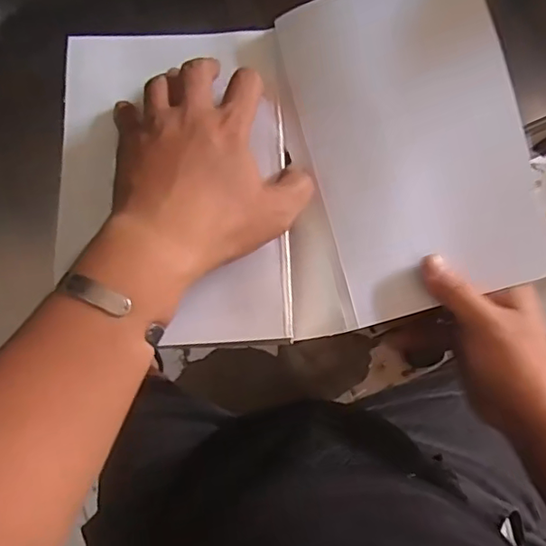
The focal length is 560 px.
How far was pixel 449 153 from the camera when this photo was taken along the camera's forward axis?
380 mm

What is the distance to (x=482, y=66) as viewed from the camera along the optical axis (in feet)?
1.216

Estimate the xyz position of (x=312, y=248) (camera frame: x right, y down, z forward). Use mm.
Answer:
(28, -17, 390)

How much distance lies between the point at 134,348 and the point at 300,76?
0.738 feet

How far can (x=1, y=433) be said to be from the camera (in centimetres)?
25.1

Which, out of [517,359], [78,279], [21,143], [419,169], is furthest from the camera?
[21,143]

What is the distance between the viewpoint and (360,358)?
3.743ft

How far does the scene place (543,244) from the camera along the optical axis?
37.4cm

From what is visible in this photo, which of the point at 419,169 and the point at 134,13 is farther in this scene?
the point at 134,13

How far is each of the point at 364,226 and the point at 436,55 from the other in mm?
129

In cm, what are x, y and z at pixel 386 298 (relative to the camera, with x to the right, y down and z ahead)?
(7.8, 1.7, 37.8)

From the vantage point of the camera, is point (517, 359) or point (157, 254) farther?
point (517, 359)

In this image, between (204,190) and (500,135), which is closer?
(204,190)

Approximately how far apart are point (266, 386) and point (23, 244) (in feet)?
2.751

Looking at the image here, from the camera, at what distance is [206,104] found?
34.3cm

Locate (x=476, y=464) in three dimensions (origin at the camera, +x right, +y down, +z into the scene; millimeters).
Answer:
(182, 171, 495)

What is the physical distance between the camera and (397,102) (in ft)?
1.254

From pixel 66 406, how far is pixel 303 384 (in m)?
0.963

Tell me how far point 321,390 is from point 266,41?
0.889 meters

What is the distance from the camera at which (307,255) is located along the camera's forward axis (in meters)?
0.393

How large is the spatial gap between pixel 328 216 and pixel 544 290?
36.85 inches

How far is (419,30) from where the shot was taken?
1.234 feet

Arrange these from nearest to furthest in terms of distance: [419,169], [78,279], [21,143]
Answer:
[78,279] → [419,169] → [21,143]
